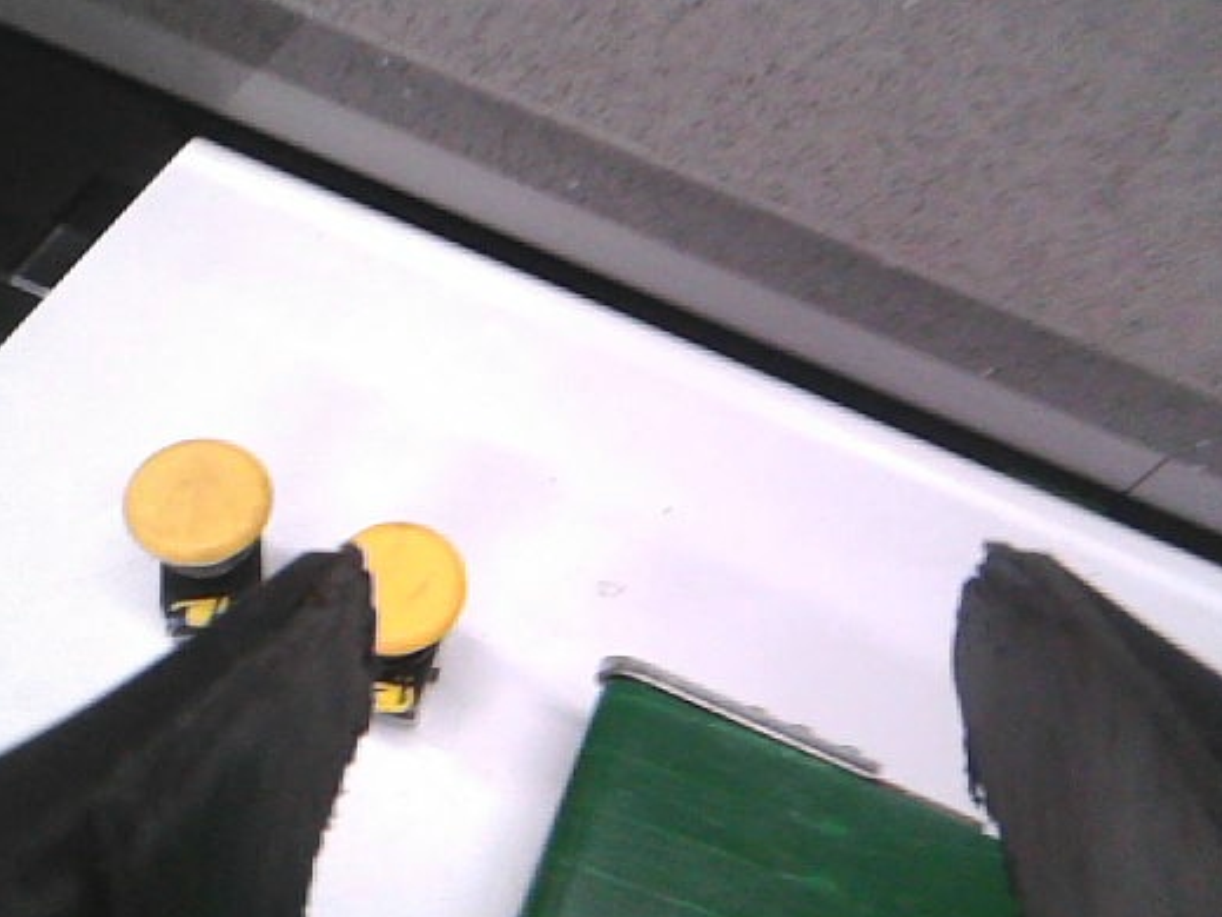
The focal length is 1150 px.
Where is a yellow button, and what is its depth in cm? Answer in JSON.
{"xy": [203, 494], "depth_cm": 31.9}
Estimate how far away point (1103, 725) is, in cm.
9.1
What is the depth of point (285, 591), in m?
0.10
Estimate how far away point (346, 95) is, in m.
0.43
